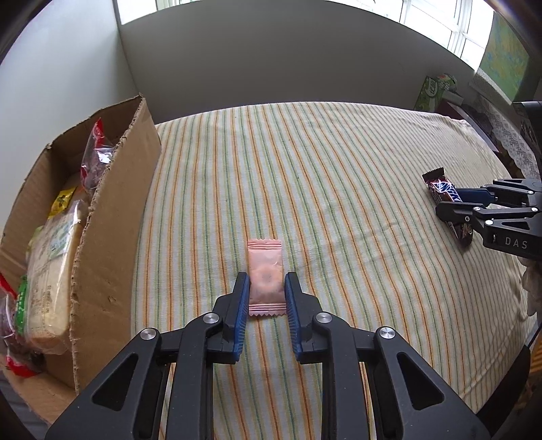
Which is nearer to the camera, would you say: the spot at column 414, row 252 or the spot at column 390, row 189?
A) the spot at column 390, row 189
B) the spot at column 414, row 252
B)
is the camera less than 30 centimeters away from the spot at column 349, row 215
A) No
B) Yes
B)
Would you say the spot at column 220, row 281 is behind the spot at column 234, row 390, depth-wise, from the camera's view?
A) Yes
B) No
A)
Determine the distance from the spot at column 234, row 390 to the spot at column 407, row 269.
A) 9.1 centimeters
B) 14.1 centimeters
B)
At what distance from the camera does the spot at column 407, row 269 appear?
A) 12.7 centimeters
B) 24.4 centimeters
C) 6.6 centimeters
A)
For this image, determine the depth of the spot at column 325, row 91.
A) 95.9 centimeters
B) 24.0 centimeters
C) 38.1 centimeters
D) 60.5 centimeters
D)
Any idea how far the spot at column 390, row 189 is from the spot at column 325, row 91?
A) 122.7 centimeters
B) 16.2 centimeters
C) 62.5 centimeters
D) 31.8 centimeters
C)
